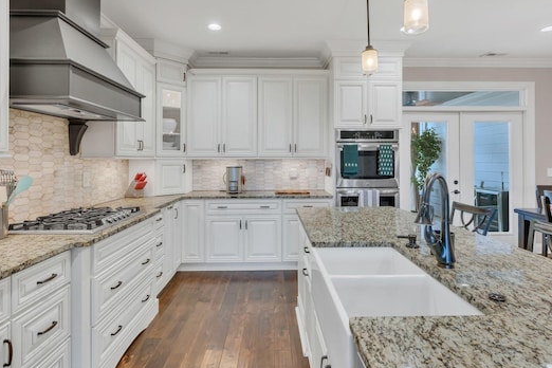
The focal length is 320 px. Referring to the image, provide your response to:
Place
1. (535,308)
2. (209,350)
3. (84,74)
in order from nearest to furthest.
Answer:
(535,308), (84,74), (209,350)

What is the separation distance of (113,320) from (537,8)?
4330 millimetres

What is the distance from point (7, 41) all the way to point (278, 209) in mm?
2848

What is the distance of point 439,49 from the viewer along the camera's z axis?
3902 mm

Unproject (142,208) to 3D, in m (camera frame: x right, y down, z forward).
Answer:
(-1.17, 0.21, 2.84)

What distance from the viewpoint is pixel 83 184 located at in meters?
2.91

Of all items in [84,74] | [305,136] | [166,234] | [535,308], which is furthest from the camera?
[305,136]

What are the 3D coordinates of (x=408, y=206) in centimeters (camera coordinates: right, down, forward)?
(182, 31, 435)

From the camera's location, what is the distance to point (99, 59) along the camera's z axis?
84.9 inches

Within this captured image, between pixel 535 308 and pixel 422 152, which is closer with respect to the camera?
pixel 535 308

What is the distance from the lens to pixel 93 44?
2184 millimetres

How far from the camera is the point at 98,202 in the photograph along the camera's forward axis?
3.16 metres

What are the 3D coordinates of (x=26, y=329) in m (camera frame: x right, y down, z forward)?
(-1.10, 0.64, 1.46)

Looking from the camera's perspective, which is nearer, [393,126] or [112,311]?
[112,311]

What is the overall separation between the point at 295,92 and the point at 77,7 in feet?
8.22

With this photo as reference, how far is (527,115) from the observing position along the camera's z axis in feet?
14.1

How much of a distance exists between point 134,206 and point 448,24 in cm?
354

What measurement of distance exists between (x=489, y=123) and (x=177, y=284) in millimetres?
4573

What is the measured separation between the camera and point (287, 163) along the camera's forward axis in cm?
446

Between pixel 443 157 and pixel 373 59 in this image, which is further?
pixel 443 157

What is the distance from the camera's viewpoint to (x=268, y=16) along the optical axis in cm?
304

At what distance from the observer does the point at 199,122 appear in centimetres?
406

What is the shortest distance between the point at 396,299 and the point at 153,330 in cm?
207
